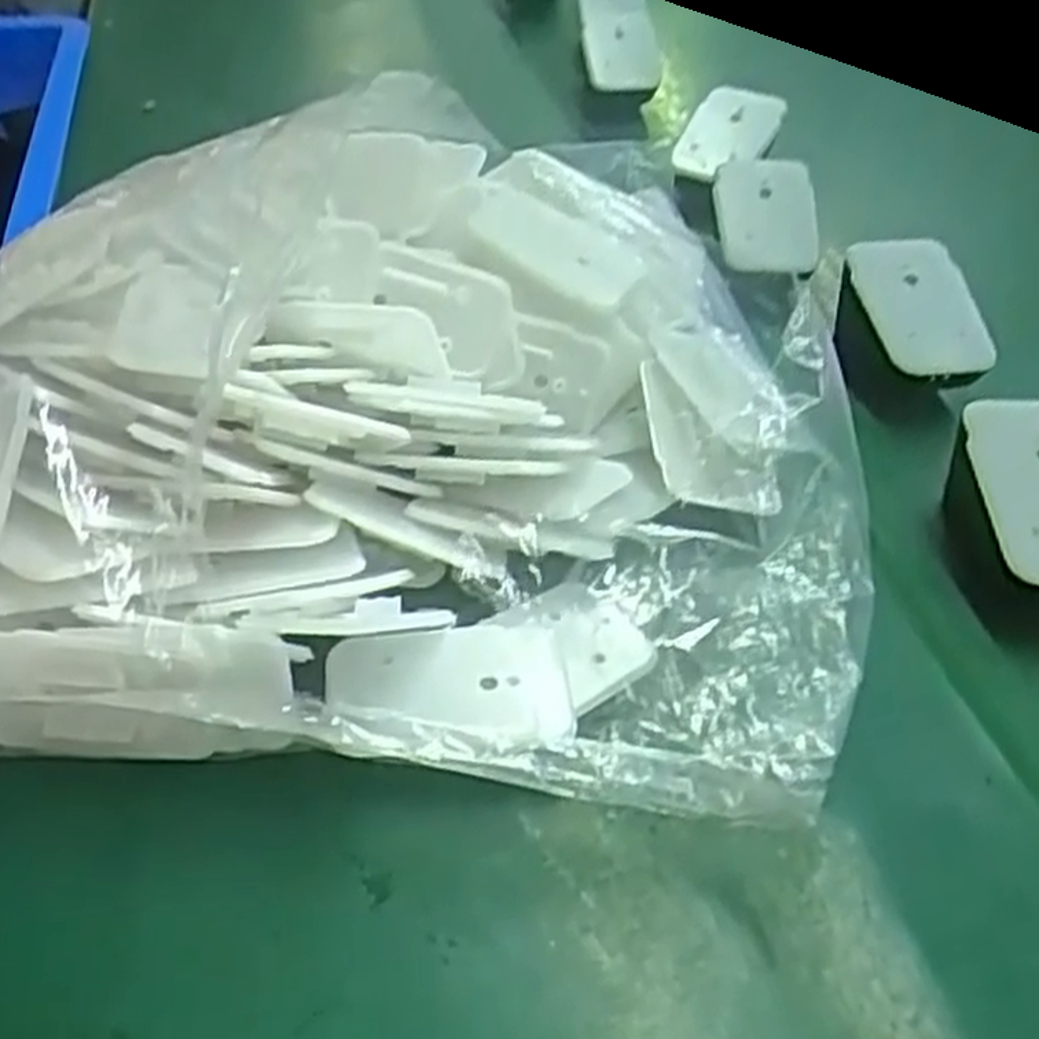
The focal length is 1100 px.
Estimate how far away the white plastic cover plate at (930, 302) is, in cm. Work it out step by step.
Edge pixels: (887, 241), (959, 383)
Physical size ≈ 6.2 cm
Apparent size = √((959 - 887)² + (383 - 241)²) = 159 px
Distance from the camera = focal length · physical size / apparent size = 1100 · 6.2 / 159 = 42.9 cm
